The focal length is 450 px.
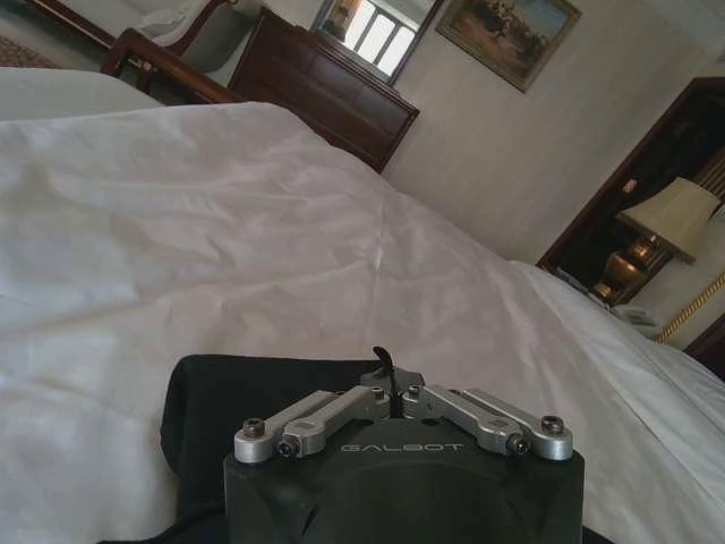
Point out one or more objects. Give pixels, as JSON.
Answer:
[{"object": "black T-shirt", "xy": [227, 392]}]

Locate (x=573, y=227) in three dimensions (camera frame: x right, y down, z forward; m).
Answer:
(1.644, -0.400, 3.492)

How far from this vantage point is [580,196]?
11.511 feet

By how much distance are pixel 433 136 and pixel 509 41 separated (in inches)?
32.02

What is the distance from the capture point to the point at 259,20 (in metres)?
2.726

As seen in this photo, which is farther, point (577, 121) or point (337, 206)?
point (577, 121)

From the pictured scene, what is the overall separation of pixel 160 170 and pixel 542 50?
329.4 centimetres

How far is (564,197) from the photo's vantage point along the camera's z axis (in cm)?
351.6

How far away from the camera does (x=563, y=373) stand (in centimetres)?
87.6

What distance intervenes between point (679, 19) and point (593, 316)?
2935 millimetres

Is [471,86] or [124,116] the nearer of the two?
[124,116]

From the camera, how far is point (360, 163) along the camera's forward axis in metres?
1.484

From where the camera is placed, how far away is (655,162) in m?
3.243

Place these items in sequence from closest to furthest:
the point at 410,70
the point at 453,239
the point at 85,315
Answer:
the point at 85,315
the point at 453,239
the point at 410,70

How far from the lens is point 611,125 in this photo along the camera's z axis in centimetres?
330.1

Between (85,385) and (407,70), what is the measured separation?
10.967ft

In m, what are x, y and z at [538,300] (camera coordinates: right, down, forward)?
(0.533, 0.069, 1.362)

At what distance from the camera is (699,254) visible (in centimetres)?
229.4
